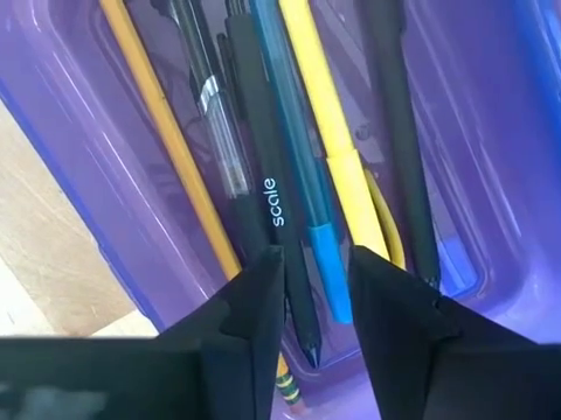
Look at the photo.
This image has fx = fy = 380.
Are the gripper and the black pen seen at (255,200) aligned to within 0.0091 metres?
no
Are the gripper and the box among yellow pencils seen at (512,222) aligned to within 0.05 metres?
no
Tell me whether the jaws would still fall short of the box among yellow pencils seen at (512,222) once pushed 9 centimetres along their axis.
no
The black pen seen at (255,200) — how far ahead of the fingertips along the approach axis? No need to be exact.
4 centimetres
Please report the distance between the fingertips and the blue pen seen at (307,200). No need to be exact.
4 centimetres
